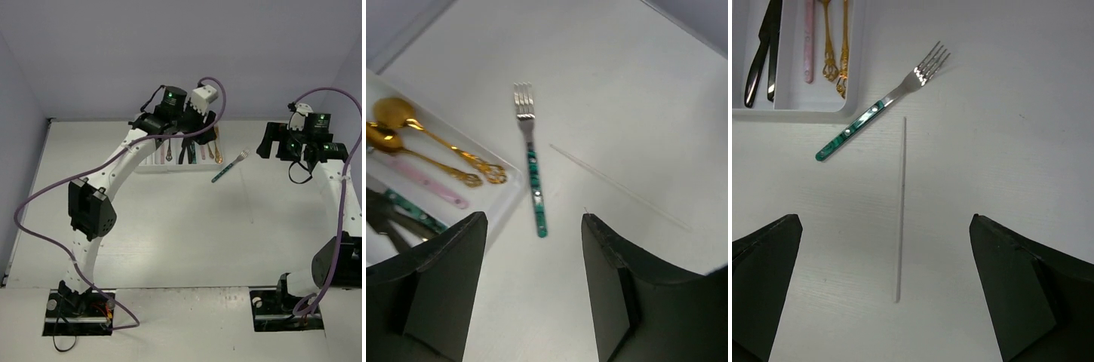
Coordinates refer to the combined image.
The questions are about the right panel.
### The white tray near [780, 111] is on the left or the right of the end effector?
Left.

### How far apart sideways are the gripper tips and the teal-handled fork near [879, 107], and in what direction (cm)?
0.7 cm left.

### Along the gripper's pointing direction, would the white tray near [780, 111] lie beyond a 40 cm advance?
No.

